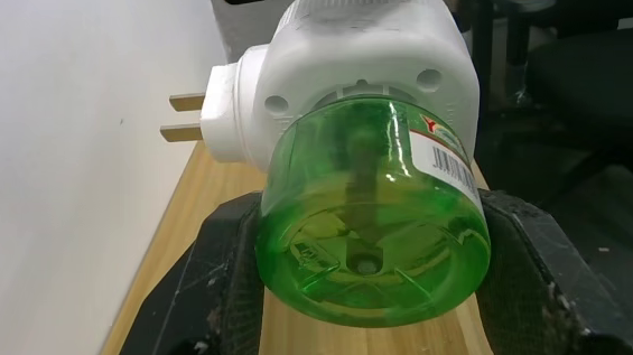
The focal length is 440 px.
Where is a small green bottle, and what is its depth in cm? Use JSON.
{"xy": [373, 236], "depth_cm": 7.7}
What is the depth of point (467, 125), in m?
0.10
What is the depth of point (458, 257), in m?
0.08
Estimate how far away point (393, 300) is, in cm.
8.5
